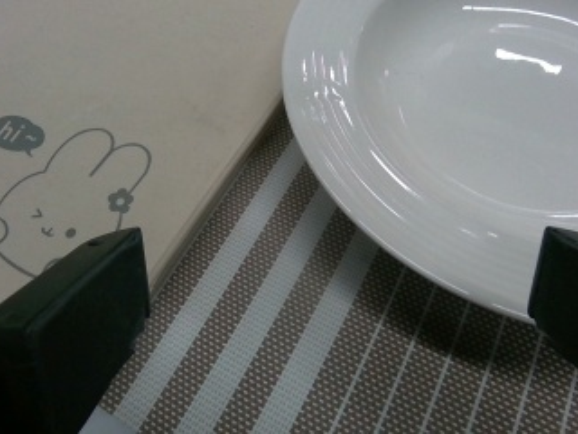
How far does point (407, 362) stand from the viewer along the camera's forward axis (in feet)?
0.445

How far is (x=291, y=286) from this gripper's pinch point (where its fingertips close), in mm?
45

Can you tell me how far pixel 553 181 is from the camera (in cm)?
15.7

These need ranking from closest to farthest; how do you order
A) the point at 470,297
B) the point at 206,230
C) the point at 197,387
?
the point at 470,297 → the point at 197,387 → the point at 206,230

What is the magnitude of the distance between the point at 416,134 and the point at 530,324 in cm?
8.7

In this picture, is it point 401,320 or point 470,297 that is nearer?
point 470,297

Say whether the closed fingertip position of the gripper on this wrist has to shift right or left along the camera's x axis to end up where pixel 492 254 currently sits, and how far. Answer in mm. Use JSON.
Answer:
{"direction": "right", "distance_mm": 53}

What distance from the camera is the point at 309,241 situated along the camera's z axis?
0.158m

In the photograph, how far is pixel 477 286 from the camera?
0.383 feet

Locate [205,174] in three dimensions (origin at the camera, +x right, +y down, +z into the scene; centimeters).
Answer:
(-3.7, -1.9, 17.4)

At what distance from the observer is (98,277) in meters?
0.071

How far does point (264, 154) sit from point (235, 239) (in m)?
0.042

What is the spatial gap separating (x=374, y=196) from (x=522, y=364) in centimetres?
7.8

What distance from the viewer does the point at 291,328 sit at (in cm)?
14.4

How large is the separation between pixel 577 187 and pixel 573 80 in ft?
0.186

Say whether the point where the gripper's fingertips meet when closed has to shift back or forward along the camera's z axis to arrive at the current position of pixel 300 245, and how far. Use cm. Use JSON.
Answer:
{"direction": "forward", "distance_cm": 4.6}

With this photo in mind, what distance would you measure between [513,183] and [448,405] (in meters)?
0.091

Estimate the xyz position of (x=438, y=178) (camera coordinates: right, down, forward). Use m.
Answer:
(0.061, -0.016, 0.159)

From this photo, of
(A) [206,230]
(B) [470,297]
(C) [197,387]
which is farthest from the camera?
(A) [206,230]

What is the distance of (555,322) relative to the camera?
82mm

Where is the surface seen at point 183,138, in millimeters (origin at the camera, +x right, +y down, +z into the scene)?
(-49, -37, 184)

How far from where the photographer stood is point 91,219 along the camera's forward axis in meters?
0.170

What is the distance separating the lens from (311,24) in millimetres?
166

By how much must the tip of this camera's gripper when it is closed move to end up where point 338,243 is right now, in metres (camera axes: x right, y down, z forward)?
(0.008, 0.004, 0.045)

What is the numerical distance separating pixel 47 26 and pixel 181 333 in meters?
0.199

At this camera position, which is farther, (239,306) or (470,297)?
(239,306)

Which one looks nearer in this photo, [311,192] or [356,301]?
[356,301]
